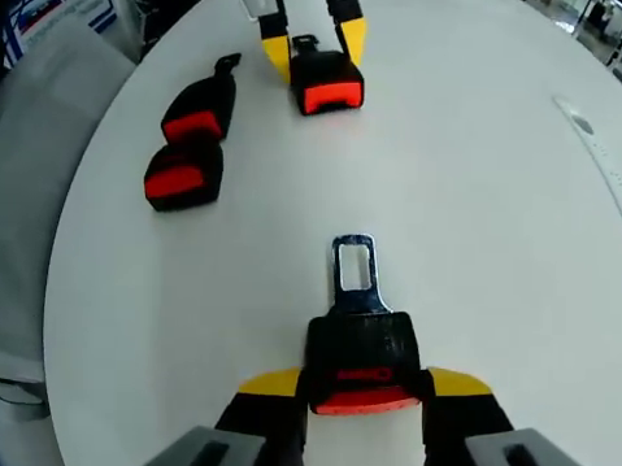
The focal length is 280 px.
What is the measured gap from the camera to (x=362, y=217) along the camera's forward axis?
16.0cm

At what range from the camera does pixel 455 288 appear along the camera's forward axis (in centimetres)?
13.7

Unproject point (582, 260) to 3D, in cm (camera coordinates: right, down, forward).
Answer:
(20.5, 1.7, 13.2)

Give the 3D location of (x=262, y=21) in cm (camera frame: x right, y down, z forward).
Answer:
(-4.5, -16.7, 16.9)

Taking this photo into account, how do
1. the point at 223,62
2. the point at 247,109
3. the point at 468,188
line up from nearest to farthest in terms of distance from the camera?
the point at 468,188
the point at 247,109
the point at 223,62

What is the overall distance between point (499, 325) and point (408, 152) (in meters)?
0.130

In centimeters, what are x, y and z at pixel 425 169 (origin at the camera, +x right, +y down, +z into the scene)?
(7.7, -4.5, 17.3)

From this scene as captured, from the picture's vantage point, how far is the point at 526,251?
5.55 inches

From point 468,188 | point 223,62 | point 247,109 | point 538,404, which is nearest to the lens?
point 538,404

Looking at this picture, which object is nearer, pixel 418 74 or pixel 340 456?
pixel 340 456

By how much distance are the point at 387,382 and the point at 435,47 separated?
0.356m

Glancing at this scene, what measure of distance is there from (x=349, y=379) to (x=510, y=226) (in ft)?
0.476

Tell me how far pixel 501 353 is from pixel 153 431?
0.213 meters

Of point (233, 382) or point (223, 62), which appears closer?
point (233, 382)

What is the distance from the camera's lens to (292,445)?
0.209 feet

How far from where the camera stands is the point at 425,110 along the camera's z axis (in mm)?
200

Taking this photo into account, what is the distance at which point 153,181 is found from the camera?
6.00 inches

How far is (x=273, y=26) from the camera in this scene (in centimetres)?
17.2

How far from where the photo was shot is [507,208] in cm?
15.6

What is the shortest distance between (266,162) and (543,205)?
0.690ft

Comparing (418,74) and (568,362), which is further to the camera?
(418,74)

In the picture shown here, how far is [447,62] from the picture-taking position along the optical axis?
0.787ft

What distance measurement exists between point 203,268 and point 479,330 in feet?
0.539
